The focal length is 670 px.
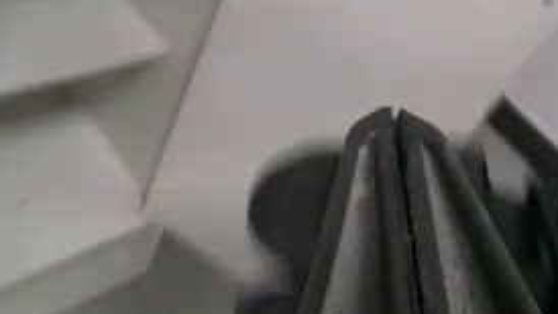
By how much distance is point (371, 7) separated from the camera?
0.426 metres

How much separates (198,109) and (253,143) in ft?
0.174

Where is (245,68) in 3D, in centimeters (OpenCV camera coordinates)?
(-2.4, -6.4, 49.2)

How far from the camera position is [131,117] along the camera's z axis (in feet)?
1.933

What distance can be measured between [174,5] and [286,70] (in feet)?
0.325

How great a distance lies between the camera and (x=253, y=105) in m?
0.505

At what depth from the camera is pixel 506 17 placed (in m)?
0.403

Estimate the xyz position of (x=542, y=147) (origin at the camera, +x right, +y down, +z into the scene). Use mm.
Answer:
(552, -19, 1355)

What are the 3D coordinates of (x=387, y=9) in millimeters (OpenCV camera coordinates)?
(70, -94, 423)

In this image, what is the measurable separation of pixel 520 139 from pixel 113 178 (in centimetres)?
101.6

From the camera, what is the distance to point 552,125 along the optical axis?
132.5 centimetres

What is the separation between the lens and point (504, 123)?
139.1 centimetres

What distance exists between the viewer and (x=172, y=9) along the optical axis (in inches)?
19.82

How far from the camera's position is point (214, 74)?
1.668 ft

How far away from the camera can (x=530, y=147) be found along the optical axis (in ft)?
4.502
